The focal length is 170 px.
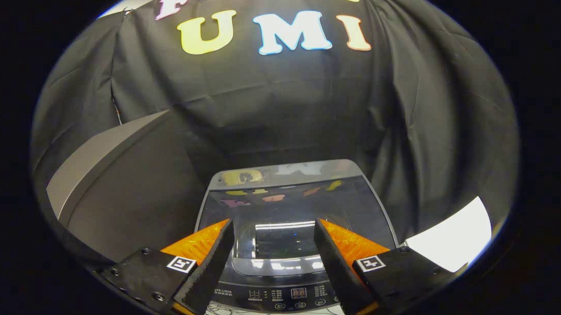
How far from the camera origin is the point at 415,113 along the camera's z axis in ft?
1.950

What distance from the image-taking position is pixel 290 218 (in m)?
0.303

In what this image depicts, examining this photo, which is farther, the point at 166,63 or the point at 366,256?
the point at 166,63

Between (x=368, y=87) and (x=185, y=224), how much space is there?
1.058 meters

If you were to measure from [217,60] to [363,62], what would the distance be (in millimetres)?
768

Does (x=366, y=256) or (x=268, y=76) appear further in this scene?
(x=268, y=76)

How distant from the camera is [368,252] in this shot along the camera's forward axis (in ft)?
0.265

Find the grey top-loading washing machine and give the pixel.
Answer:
(293,253)

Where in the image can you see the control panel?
[283,294]

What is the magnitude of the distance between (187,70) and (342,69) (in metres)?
0.783

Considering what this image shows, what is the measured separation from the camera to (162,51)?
53.1 cm

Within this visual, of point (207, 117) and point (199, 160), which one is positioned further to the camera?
point (199, 160)

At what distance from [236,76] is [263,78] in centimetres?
13.2

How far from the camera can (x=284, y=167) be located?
40.5 centimetres

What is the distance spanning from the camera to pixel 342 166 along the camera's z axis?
0.383 meters

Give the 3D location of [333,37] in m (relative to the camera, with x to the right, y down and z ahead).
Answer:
(0.270, -0.697, 0.601)

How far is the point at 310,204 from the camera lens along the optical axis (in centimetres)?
32.2

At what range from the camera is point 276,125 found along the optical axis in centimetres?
82.9

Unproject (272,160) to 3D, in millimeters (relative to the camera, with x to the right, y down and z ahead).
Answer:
(-44, 20, 936)
